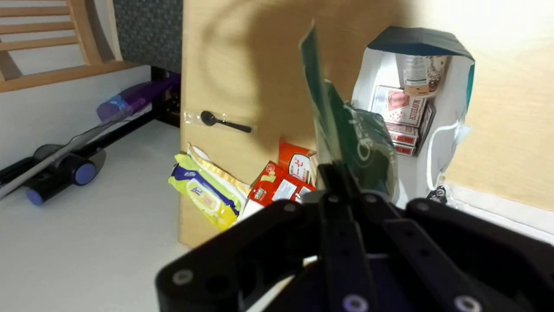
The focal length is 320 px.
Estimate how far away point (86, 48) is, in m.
1.12
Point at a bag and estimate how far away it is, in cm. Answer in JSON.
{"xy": [419, 41], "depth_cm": 36.1}
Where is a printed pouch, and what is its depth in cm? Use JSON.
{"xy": [422, 73], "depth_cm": 51.8}
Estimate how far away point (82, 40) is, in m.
1.11
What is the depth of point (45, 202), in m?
1.08
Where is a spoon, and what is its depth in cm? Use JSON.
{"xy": [225, 122], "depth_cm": 77.0}
